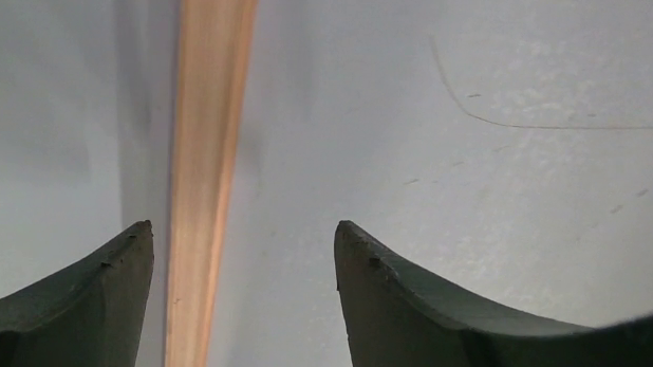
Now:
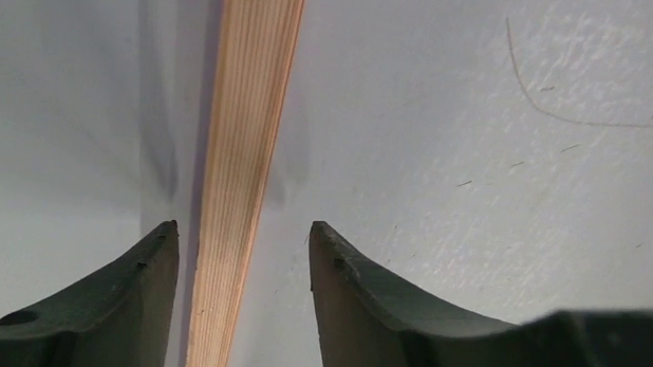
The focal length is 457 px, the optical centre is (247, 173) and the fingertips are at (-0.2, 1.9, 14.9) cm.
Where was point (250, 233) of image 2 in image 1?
[217, 224]
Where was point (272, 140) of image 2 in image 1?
[231, 138]
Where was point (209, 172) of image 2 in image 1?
[177, 168]
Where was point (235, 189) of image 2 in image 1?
[200, 184]
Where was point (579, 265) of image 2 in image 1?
[526, 259]
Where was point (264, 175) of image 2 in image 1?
[226, 172]
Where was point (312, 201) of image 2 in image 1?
[275, 196]
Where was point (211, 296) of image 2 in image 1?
[186, 285]
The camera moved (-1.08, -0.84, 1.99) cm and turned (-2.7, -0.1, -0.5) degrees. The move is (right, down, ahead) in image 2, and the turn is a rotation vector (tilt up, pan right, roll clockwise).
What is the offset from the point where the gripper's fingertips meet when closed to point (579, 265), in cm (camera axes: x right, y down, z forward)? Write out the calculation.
Same point in image 1: (526, 259)
Lens distortion: small
Corrected for the turn = (526, 259) rotated by (2.7, 0.1, 0.5) degrees = (524, 239)
Disparity in x = 524 - 579 = -55 px
Pixels from centre = 524 - 247 = 277 px
Depth = (focal length * move right - pixels from centre * move ahead) / disparity = (457 * (-1.08) - 277 * 1.99) / (-55) = (-493.56 - 551.23) / (-55) = -1044.79 / (-55) = 19.0 cm
Right of the camera ~ 14.0 cm
Down from the camera ~ 3.9 cm
Offset = (right, down, depth) - fingertips = (14.0, 3.9, 19.0) - (-0.2, 1.9, 14.9) = (14.2, 2.0, 4.1) cm
Between the fingers? no
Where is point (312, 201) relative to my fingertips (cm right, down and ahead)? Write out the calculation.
Same point in image 1: (275, 196)
Lens distortion: small
Corrected for the turn = (275, 196) rotated by (2.7, 0.1, 0.5) degrees = (276, 175)
Disparity in x = 276 - 312 = -36 px
Pixels from centre = 276 - 247 = 29 px
Depth = (focal length * move right - pixels from centre * move ahead) / disparity = (457 * (-1.08) - 29 * 1.99) / (-36) = (-493.56 - 57.71) / (-36) = -551.27 / (-36) = 15.3 cm
Right of the camera = (x - centre x) * depth / focal length = (312 - 247) * 15.3 / 457 = 2.2 cm
Down from the camera = (y - centre y) * depth / focal length = (201 - 173) * 15.3 / 457 = 0.9 cm
Offset = (right, down, depth) - fingertips = (2.2, 0.9, 15.3) - (-0.2, 1.9, 14.9) = (2.4, -1.0, 0.4) cm
Between the fingers? maybe
